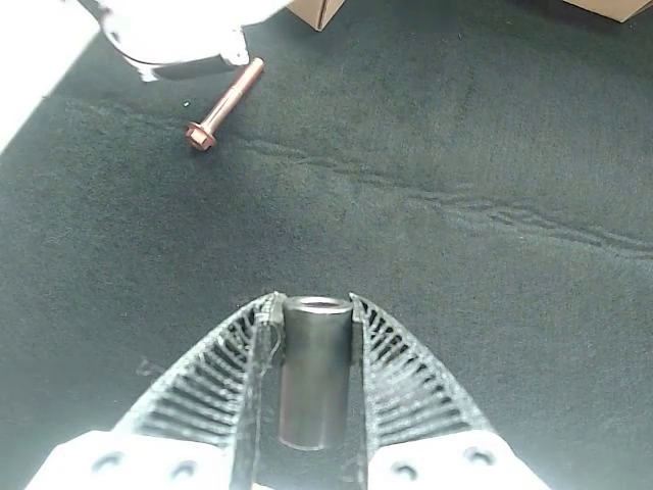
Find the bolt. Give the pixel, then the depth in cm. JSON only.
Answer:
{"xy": [224, 104], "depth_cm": 32.3}

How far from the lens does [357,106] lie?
1.127ft

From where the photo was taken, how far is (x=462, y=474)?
7.5 centimetres

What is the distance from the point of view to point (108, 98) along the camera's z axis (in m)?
0.317

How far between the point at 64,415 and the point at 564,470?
12.83 inches

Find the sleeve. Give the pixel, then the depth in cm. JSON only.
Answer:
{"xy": [315, 372], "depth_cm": 13.2}

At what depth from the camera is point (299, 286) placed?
314 mm

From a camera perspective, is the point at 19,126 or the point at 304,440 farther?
the point at 19,126

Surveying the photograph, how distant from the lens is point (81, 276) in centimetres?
29.3

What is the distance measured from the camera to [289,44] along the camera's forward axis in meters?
0.343

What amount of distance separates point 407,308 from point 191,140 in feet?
0.613

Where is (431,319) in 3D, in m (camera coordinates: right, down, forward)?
(0.074, 0.056, 0.323)

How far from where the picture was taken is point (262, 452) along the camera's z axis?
290 mm

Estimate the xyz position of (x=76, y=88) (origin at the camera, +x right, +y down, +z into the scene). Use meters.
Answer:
(-0.167, -0.102, 0.315)

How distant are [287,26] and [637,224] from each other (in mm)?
308

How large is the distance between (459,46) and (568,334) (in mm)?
233

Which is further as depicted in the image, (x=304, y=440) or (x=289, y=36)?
(x=289, y=36)

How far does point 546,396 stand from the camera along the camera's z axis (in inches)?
12.80
